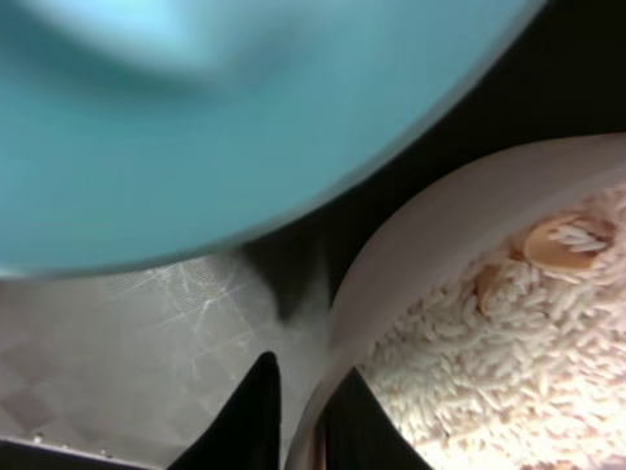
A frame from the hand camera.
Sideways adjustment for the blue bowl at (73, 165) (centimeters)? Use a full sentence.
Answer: Relative to the jaws, the side-to-side position of the blue bowl at (73, 165) is 3.4 cm to the left.
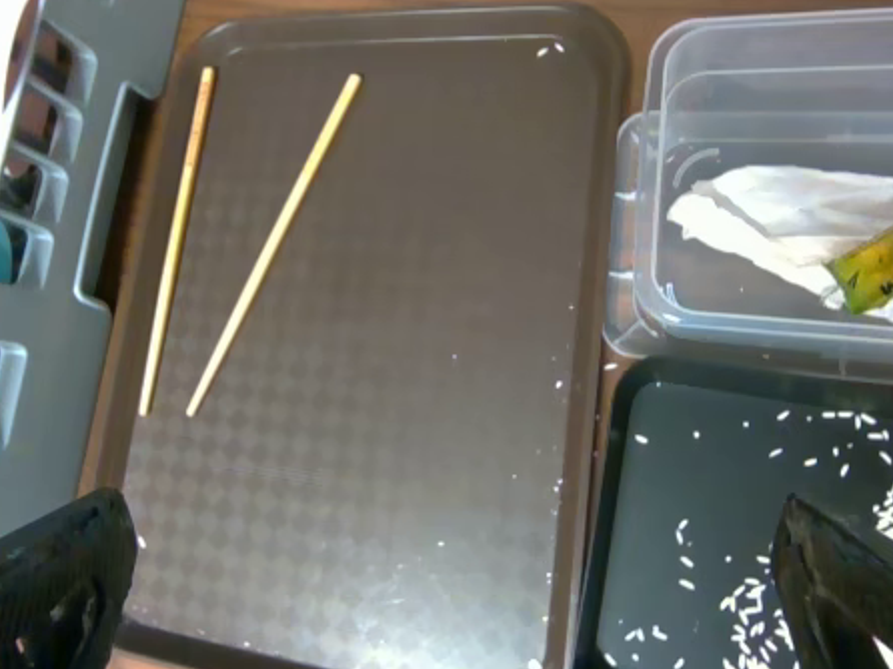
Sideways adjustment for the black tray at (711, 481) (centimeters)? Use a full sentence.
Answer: Relative to the jaws, the side-to-side position of the black tray at (711, 481) is 13.4 cm to the right.
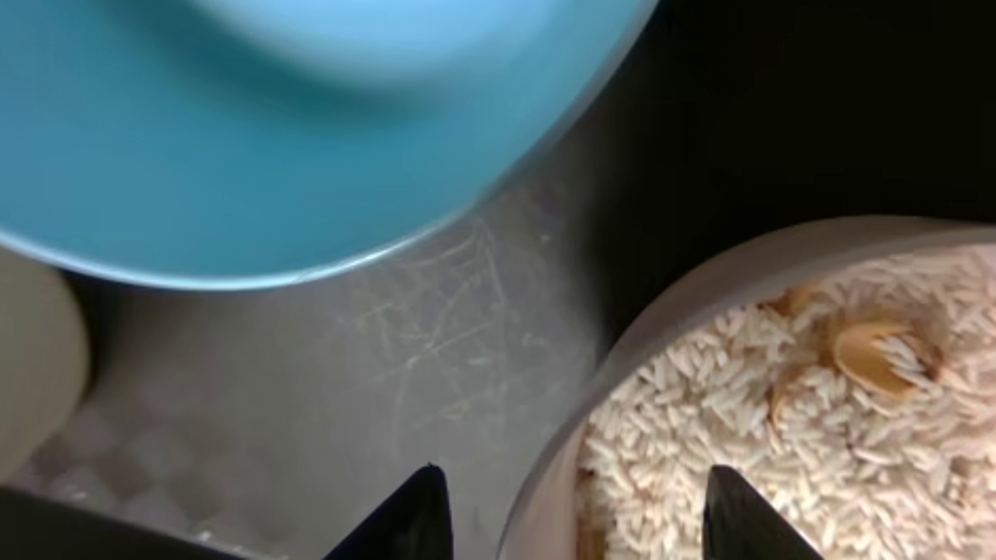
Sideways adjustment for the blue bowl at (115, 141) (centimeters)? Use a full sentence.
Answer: Relative to the jaws, the side-to-side position of the blue bowl at (115, 141) is 6.5 cm to the left.
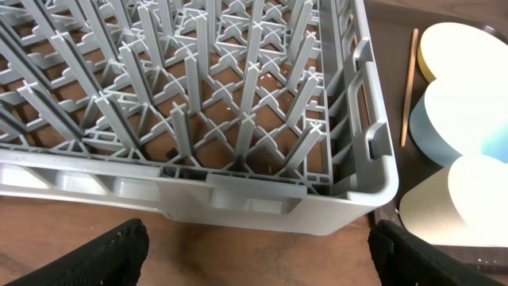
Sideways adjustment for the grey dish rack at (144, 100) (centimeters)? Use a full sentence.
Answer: Relative to the jaws, the side-to-side position of the grey dish rack at (144, 100) is 11.5 cm to the left.
